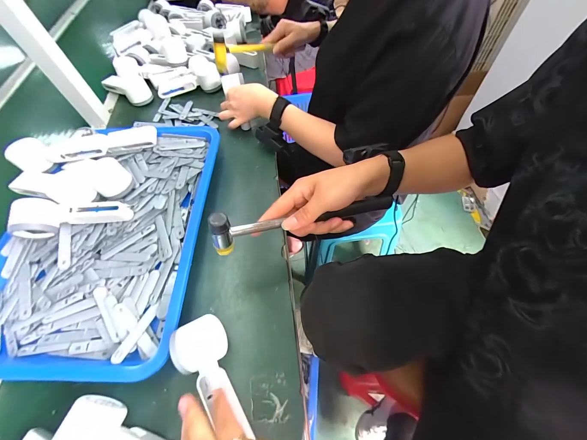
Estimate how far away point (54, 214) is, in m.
0.39
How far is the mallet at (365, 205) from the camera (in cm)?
32.9
